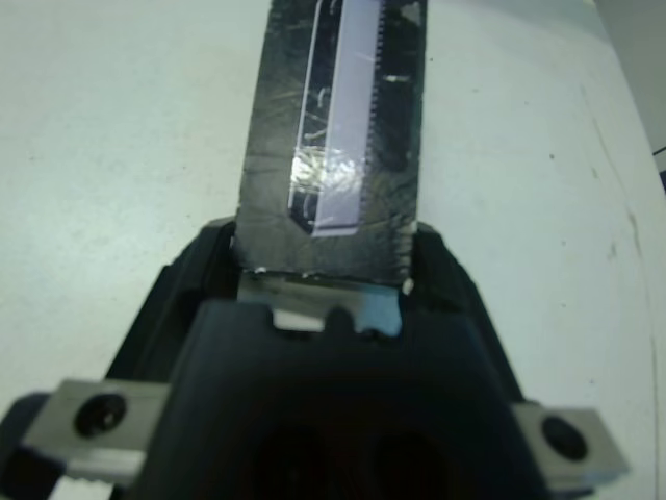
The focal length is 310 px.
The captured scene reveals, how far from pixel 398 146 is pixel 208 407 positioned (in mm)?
86

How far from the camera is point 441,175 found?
0.154m

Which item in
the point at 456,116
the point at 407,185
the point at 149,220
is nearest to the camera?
the point at 407,185

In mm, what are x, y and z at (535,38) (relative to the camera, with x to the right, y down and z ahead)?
(161, -156, 219)

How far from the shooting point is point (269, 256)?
91mm

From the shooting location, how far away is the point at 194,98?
0.444 feet

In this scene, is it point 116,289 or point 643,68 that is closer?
point 116,289

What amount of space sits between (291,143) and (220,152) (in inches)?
1.82

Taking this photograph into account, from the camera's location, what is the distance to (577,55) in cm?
22.7

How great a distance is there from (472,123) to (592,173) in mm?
84

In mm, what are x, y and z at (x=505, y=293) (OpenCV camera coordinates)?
(87, 19, 140)

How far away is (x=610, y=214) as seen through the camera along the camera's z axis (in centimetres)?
17.6

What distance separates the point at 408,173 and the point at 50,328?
0.400 feet

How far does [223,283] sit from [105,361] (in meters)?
0.049

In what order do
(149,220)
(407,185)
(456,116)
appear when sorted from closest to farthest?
(407,185) → (149,220) → (456,116)

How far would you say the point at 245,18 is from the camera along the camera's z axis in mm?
158

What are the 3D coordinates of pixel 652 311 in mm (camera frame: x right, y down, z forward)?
(182, 33, 159)

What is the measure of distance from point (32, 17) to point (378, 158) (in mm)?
168

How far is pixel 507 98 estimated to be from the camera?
0.187 metres

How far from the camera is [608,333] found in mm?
147

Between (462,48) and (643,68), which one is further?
(643,68)

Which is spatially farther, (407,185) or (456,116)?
(456,116)

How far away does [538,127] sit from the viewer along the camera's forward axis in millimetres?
185
